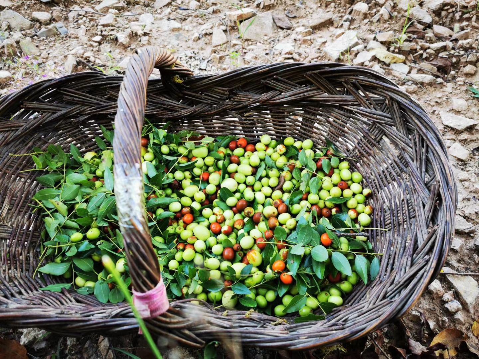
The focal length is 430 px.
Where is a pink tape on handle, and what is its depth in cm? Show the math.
Pixel: (152, 301)
Endpoints: (138, 311), (165, 290)
Size in pixels = √((165 - 138)² + (311 - 290)²) = 34 px
True size ≈ 4.1 cm
Distance from the camera = focal length × true size / size in pixels = 430 × 4.1 / 34 = 51.9 cm
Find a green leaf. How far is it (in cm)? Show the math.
Pixel: (309, 318)
Endpoints: (294, 319), (325, 316)
Size in pixels = √((325 - 294)² + (319 - 316)²) = 31 px
True size ≈ 4.4 cm
Distance from the camera = focal length × true size / size in pixels = 430 × 4.4 / 31 = 61.0 cm
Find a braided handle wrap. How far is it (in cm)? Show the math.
Pixel: (134, 172)
Endpoints: (141, 48), (143, 314)
Size in pixels = √((143 - 141)² + (314 - 48)²) = 266 px
True size ≈ 31.7 cm
Distance from the camera = focal length × true size / size in pixels = 430 × 31.7 / 266 = 51.2 cm
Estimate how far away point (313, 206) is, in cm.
82.0
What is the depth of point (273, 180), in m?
0.854
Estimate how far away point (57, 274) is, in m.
0.712
